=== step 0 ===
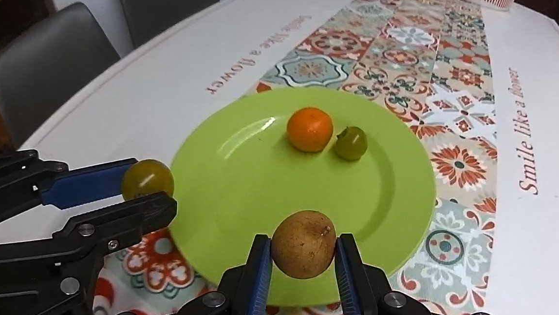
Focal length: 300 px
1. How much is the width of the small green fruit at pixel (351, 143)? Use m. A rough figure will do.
0.03 metres.
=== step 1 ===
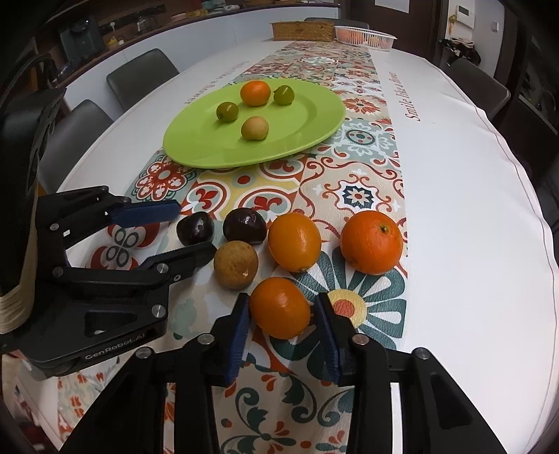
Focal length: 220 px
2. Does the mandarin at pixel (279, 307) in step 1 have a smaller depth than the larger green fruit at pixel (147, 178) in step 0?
Yes.
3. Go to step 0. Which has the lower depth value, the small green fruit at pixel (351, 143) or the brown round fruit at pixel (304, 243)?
The brown round fruit.
